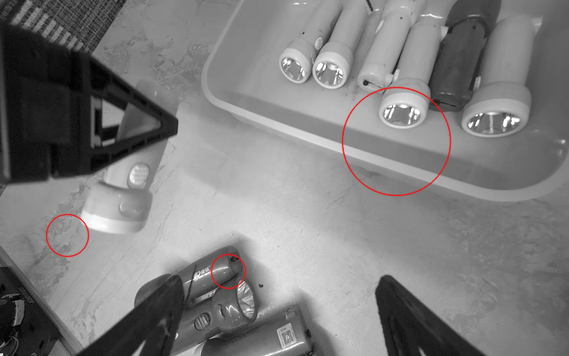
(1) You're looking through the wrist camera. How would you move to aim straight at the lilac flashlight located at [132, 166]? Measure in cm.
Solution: Relative to where the gripper currently aims, the lilac flashlight located at [132, 166] lies 11.5 centimeters to the left and 2.6 centimeters up.
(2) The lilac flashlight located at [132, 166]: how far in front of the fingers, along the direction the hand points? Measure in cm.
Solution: Along where the gripper points, the separation between its tips and the lilac flashlight located at [132, 166] is 7.7 centimeters.
